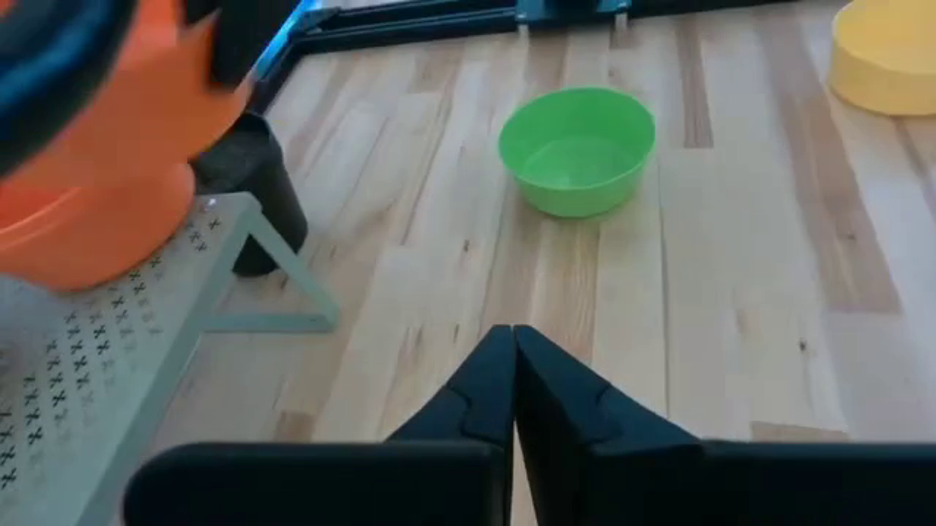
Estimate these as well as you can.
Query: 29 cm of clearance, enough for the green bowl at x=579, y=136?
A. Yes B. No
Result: A
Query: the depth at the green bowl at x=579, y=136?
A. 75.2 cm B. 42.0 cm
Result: B
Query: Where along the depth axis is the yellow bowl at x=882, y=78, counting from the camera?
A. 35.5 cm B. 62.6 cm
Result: A
